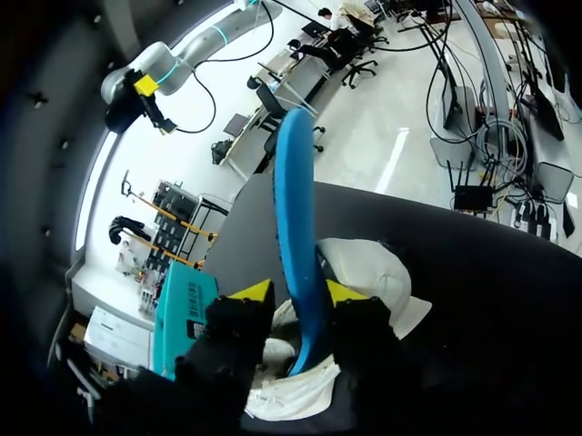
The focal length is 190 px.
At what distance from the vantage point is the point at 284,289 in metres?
0.309

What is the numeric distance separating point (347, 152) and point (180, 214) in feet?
7.581

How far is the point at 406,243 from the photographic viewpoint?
0.189 meters

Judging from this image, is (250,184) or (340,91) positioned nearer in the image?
(250,184)

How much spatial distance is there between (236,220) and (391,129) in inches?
56.42

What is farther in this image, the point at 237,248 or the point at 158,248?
the point at 158,248

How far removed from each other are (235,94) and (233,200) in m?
1.812

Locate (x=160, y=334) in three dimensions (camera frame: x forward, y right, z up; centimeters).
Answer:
(44.1, -47.0, -42.3)

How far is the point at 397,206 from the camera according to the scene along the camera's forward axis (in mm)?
219

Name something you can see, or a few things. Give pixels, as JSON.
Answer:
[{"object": "white shoe", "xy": [382, 272]}]

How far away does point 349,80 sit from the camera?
2.203 m

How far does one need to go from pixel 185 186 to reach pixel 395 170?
2849 mm

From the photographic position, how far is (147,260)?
2.235m

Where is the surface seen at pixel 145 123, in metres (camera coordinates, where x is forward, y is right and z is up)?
(2.074, -2.371, 1.419)

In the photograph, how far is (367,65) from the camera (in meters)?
2.219

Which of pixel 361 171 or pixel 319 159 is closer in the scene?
pixel 361 171

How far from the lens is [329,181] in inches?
67.56

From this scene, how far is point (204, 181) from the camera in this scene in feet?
9.164
